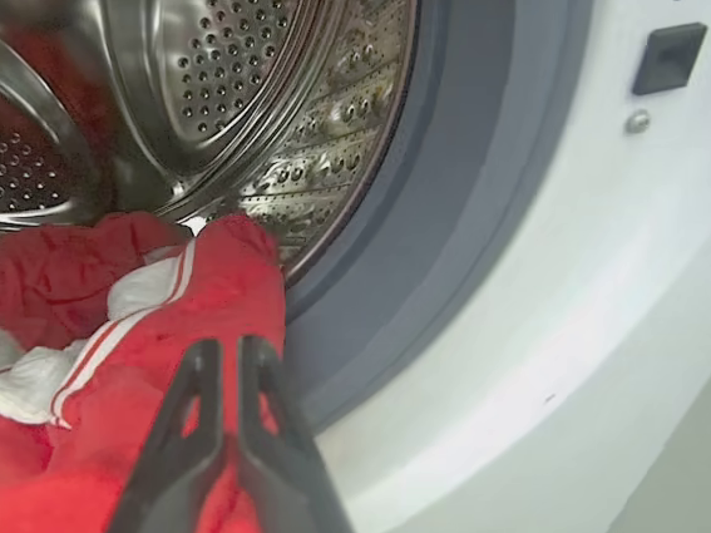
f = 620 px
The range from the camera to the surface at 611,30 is 21.8cm.
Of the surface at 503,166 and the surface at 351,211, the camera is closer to the surface at 503,166.
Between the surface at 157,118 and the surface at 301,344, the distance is 36.2cm.
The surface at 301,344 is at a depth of 28.9cm.
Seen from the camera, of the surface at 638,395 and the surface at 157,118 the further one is the surface at 157,118.
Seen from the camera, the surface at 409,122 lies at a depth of 26.0cm.
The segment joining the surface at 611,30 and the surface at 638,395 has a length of 19.5cm.
